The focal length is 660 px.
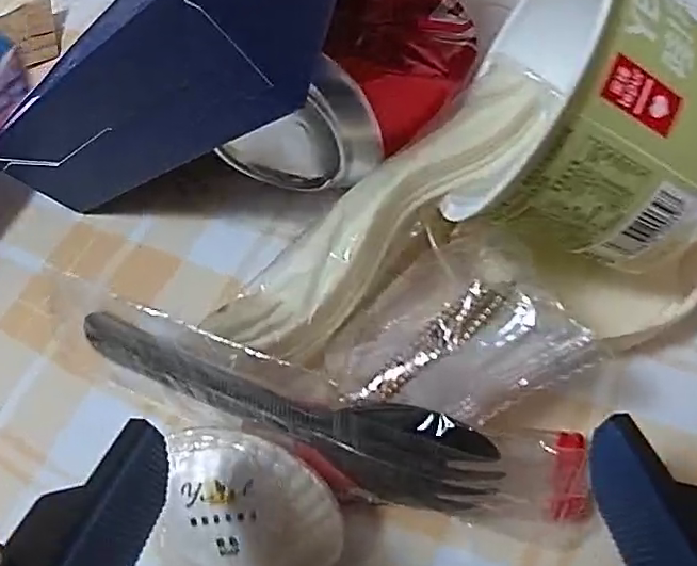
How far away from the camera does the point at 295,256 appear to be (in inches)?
6.93

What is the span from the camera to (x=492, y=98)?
7.22 inches

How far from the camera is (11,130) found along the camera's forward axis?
0.607ft

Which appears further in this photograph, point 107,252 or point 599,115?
point 107,252

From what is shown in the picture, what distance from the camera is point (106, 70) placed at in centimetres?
15.7

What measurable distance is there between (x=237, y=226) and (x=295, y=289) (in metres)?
0.05

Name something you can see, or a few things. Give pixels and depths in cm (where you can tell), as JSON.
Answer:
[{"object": "blue coffee box", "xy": [212, 45], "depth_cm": 14.4}, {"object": "crushed red can", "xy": [399, 66], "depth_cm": 19.2}, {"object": "wrapped black fork", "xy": [383, 445], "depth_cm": 13.6}, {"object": "cream lid", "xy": [383, 237], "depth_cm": 16.8}, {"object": "clear wrapper", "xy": [479, 343]}, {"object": "tipped green paper cup", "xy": [628, 109], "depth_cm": 12.7}]

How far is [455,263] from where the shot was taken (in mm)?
153

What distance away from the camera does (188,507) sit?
0.14m

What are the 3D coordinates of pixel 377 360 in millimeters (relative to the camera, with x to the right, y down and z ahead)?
(7, 18, 151)

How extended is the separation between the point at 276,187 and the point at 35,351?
0.317 ft

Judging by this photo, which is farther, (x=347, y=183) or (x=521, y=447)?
(x=347, y=183)

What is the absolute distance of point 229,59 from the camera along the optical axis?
0.15m

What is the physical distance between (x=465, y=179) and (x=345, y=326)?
0.159 feet

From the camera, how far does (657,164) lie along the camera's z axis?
0.13m

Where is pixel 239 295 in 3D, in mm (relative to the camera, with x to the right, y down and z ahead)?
(-32, 4, 192)

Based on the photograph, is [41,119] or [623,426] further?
[41,119]
